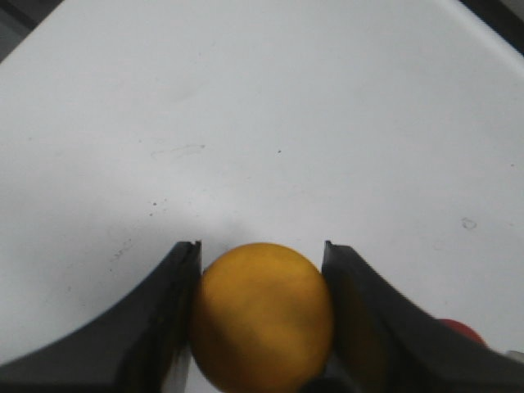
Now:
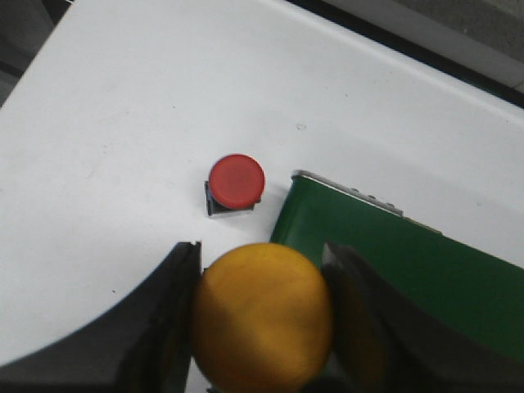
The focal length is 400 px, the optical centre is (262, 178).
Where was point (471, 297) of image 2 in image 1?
out of view
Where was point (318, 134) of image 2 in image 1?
[493, 244]
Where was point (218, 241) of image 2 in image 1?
out of view
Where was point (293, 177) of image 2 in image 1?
out of view
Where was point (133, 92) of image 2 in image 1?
[221, 114]
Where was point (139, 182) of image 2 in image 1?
hidden
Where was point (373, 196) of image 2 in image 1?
out of view
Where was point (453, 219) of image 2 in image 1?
out of view
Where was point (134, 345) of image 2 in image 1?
on the gripper
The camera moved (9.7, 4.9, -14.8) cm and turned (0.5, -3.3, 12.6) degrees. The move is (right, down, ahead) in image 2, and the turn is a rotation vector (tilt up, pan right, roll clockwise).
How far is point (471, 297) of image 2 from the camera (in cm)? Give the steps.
Match in image 1: out of view, so can't triangulate
Depth by eye ~ 28.3 cm
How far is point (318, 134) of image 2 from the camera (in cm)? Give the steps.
Match in image 1: (493, 244)
Lens distortion: small
With the camera's turn undone = (493, 244) rotated by (-0.5, 3.3, -12.6) degrees = (535, 193)
Shift in x = 535 - 318 = 217 px
Pixels from centre = 535 - 262 = 273 px
Depth = (focal length * move right - pixels from centre * move ahead) / shift = (400 * 9.7 - 273 * (-14.8)) / 217 = (3880 - (-4040.4)) / 217 = 7920.4 / 217 = 36.5 cm
